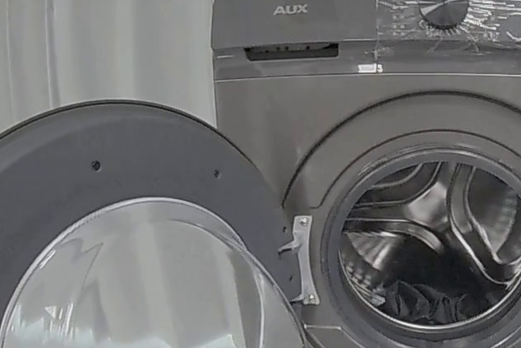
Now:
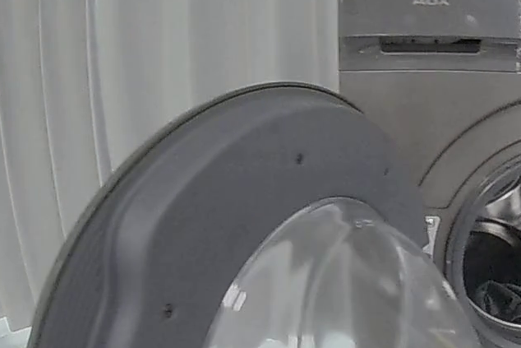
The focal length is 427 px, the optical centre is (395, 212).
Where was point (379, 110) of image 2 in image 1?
[249, 116]
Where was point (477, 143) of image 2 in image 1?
[344, 145]
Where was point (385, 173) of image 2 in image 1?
[216, 175]
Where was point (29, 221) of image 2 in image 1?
hidden
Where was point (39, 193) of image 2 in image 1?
hidden
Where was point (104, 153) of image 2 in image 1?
hidden
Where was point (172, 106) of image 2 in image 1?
hidden
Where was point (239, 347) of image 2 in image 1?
[34, 314]
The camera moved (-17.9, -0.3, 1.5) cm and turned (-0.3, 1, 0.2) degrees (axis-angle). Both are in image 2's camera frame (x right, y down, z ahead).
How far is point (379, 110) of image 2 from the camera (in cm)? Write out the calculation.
Same point in image 1: (249, 116)
Lens distortion: too large to triangulate
Estimated depth ≈ 51.3 cm
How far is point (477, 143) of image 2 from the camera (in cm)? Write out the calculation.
Same point in image 1: (344, 145)
Lens distortion: small
With the camera's turn undone = (344, 145) rotated by (0.3, -1, -0.2) degrees = (336, 143)
Parallax in x = 336 - 477 = -141 px
Pixels from centre = 336 - 395 = -59 px
Depth = (focal length * move right - pixels from centre * move ahead) / parallax = (427 * (-17.9) - (-59) * 1.5) / (-141) = (-7643.3 - (-88.5)) / (-141) = -7554.8 / (-141) = 53.6 cm
